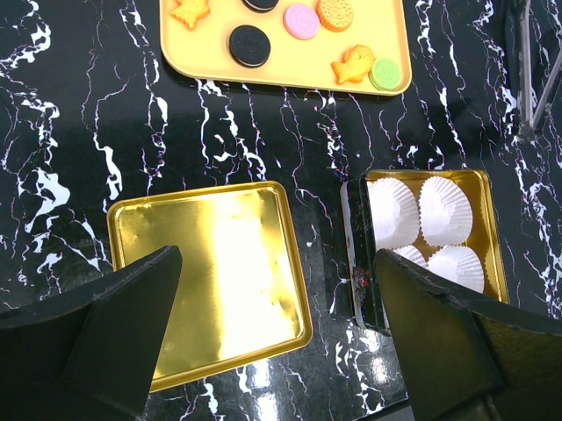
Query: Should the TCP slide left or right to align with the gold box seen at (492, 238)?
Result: Right, no doubt.
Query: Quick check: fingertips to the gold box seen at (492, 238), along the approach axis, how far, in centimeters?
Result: About 15.7 cm along the axis.
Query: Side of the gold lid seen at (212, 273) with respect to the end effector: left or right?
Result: It's left for the gold lid seen at (212, 273).
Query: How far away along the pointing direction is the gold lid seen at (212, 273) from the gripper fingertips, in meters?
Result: Around 0.093 m forward.
